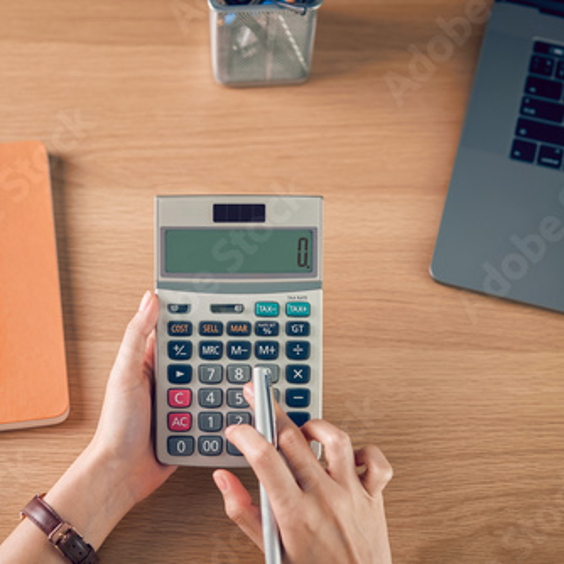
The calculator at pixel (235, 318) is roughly 11.2 centimeters across.
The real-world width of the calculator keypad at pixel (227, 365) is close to 13.2 centimeters.
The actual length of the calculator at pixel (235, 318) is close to 18.8 centimeters.
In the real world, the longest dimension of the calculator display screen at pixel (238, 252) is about 10.5 centimeters.
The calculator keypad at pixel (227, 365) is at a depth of 66.9 centimeters.
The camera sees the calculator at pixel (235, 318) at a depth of 67.4 centimeters.
